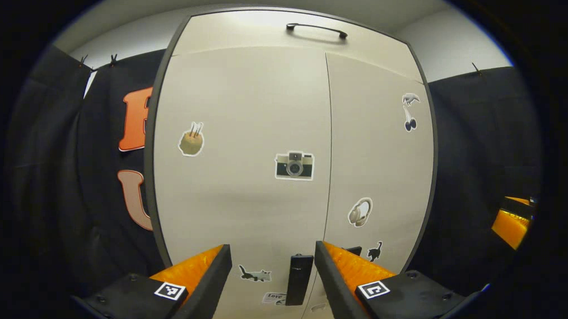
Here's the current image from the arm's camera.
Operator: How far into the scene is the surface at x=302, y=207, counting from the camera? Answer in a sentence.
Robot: The surface at x=302, y=207 has a depth from the camera of 0.246 m.
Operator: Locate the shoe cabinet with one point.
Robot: x=227, y=100
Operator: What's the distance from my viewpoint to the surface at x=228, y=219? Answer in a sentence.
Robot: The z-distance from the camera to the surface at x=228, y=219 is 0.232 m.
